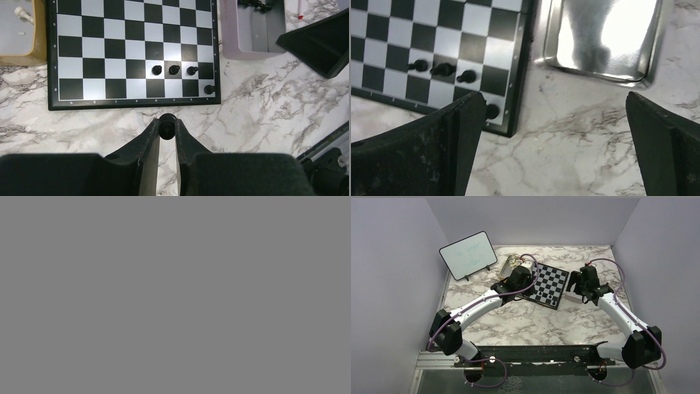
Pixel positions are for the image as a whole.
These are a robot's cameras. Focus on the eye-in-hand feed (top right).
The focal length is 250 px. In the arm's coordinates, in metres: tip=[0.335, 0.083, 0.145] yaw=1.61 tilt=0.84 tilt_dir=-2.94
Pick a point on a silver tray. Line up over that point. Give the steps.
Silver tray: at (604, 31)
Going straight down, the gripper lands at: (579, 78)
Error right in the image ≈ 0.027 m
Error up in the image ≈ 0.051 m
Image right, in the arm's axes = (cos(yaw), sin(yaw)) = (cos(1.61), sin(1.61)) = (-0.039, 0.999)
Image up, in the arm's axes = (-sin(yaw), cos(yaw)) = (-0.999, -0.039)
Move = error right · image right + error up · image up = 0.027 · (-0.039, 0.999) + 0.051 · (-0.999, -0.039) = (-0.052, 0.025) m
Target = tip + move = (0.335, 0.083) + (-0.052, 0.025) = (0.283, 0.108) m
Distance to move = √((-0.052)² + 0.025²) = 0.058 m
Lined up before the move (within 0.02 m)? 0.058 ≥ 0.02, so no
